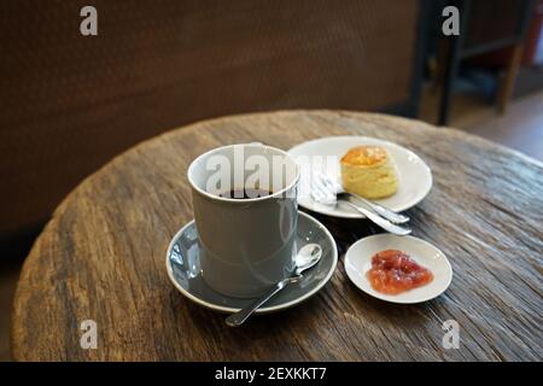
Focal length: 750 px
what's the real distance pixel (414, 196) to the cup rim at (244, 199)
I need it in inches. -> 9.0 in
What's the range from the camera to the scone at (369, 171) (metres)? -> 0.747 m
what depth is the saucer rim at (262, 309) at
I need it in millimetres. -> 597 mm
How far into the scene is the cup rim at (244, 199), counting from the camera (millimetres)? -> 589 mm
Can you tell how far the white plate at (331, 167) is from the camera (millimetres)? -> 815 mm
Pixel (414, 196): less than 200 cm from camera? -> Yes
